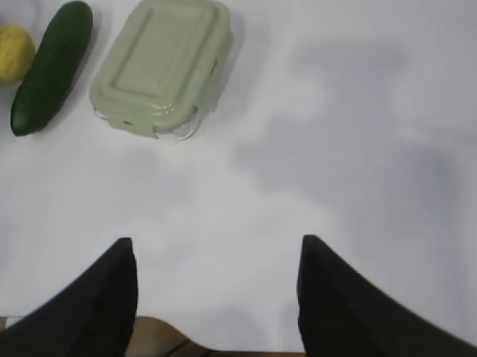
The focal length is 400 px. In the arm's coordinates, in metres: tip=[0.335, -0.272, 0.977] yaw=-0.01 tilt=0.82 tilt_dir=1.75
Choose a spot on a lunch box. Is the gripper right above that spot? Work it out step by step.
Lunch box: pixel (164, 65)
Going straight down, the gripper lands at: (264, 309)
Error right in the picture ≈ -0.072 m
Error up in the picture ≈ 0.204 m
Picture right, in the arm's axes = (cos(yaw), sin(yaw)) = (cos(-0.01), sin(-0.01)) = (1.000, -0.010)
Picture up, in the arm's axes = (-sin(yaw), cos(yaw)) = (0.010, 1.000)
Move = error right * picture right + error up * picture up = -0.072 * (1.000, -0.010) + 0.204 * (0.010, 1.000) = (-0.070, 0.205) m
Goal = tip + move = (0.335, -0.272) + (-0.070, 0.205) = (0.265, -0.067) m
Length of the move = sqrt((-0.070)^2 + 0.205^2) = 0.217 m
Lined up (within 0.02 m)? 0.217 >= 0.02, so no
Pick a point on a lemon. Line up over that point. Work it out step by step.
Lemon: pixel (9, 53)
Going straight down, the gripper lands at: (264, 309)
Error right in the picture ≈ -0.255 m
Error up in the picture ≈ 0.267 m
Picture right, in the arm's axes = (cos(yaw), sin(yaw)) = (cos(-0.01), sin(-0.01)) = (1.000, -0.010)
Picture up, in the arm's axes = (-sin(yaw), cos(yaw)) = (0.010, 1.000)
Move = error right * picture right + error up * picture up = -0.255 * (1.000, -0.010) + 0.267 * (0.010, 1.000) = (-0.252, 0.270) m
Goal = tip + move = (0.335, -0.272) + (-0.252, 0.270) = (0.083, -0.002) m
Length of the move = sqrt((-0.252)^2 + 0.270^2) = 0.369 m
Lined up already (within 0.02 m)? 0.369 >= 0.02, so no
